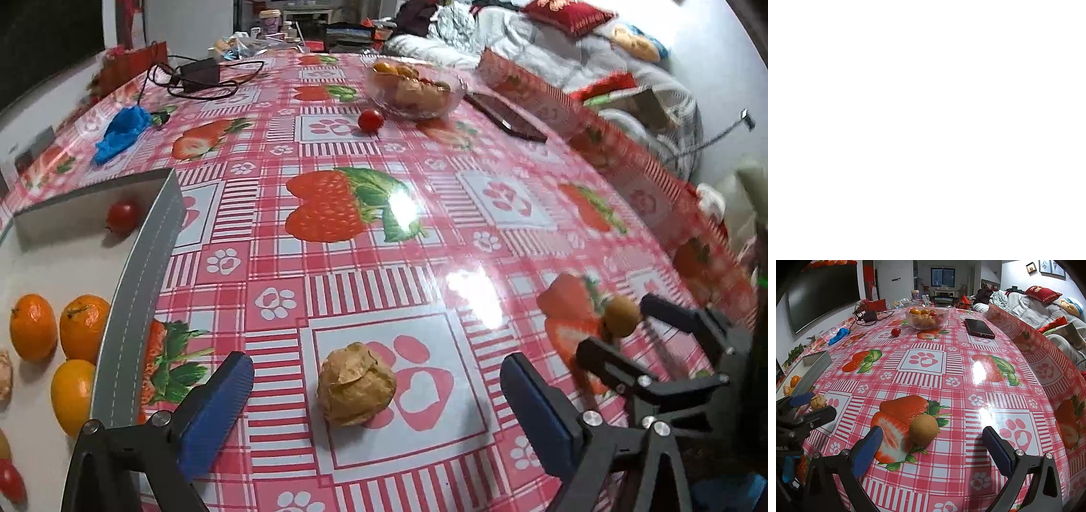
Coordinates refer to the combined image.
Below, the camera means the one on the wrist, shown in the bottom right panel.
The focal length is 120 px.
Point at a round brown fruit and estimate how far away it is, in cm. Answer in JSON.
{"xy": [924, 430], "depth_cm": 9.3}
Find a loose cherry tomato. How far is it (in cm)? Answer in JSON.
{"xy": [895, 332], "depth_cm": 26.2}
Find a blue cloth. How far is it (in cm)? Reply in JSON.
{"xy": [839, 336], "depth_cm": 32.8}
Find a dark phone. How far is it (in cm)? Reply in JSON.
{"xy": [979, 328], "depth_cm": 29.7}
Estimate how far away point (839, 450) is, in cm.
9.1
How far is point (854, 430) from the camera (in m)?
0.110
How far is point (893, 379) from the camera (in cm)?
16.3
